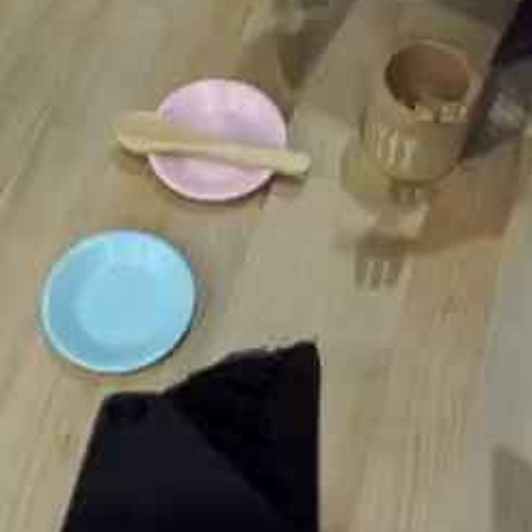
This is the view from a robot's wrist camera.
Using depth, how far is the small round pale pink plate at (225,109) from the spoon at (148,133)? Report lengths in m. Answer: My estimate is 0.048 metres.
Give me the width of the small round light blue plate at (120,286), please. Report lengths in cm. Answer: I'd put it at 7.8 centimetres.
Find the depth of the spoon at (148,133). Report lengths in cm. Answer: About 43.9 centimetres.
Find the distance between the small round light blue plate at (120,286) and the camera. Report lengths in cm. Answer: 41.9 centimetres from the camera.
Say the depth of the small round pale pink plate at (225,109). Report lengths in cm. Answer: Roughly 45.7 centimetres.
